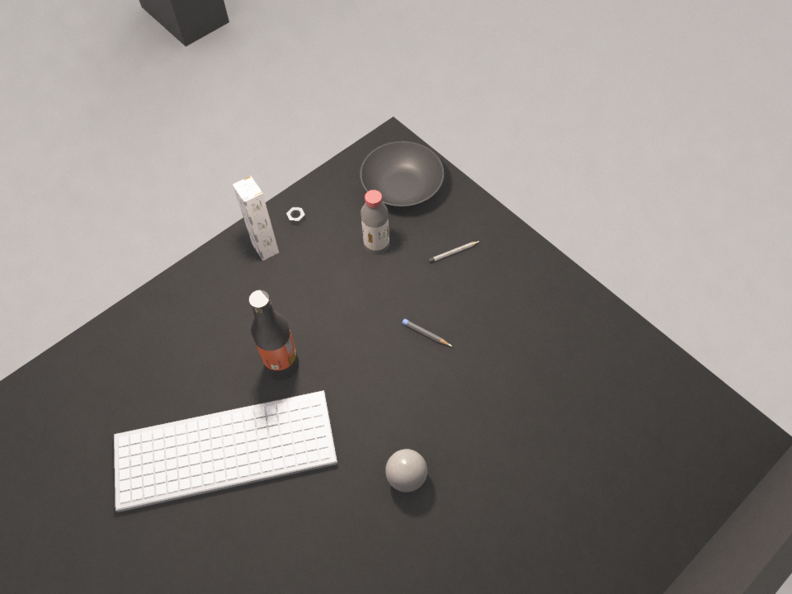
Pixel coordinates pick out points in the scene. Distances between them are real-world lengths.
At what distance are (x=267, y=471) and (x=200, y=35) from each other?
2393mm

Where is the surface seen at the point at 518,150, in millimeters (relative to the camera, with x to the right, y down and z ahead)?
(457, -546, 2706)

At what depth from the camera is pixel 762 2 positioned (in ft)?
10.198

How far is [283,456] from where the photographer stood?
3.909ft

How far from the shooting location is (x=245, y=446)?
1.198 metres

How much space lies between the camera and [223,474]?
1.175 m

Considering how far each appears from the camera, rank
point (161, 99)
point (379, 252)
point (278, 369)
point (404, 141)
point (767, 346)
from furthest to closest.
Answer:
point (161, 99) > point (767, 346) > point (404, 141) > point (379, 252) > point (278, 369)

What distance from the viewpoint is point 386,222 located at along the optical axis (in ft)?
4.393

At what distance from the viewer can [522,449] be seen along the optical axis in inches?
47.45

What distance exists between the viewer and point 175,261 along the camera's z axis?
2479 mm

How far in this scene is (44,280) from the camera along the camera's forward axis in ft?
8.030

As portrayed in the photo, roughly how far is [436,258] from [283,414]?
1.365ft

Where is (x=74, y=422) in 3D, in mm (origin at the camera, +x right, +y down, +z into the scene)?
(-550, 215, 1243)

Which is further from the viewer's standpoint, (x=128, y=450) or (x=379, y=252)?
(x=379, y=252)

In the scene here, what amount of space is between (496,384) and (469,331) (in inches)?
4.47

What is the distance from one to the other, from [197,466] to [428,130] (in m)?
1.879

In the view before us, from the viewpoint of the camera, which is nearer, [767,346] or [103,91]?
[767,346]
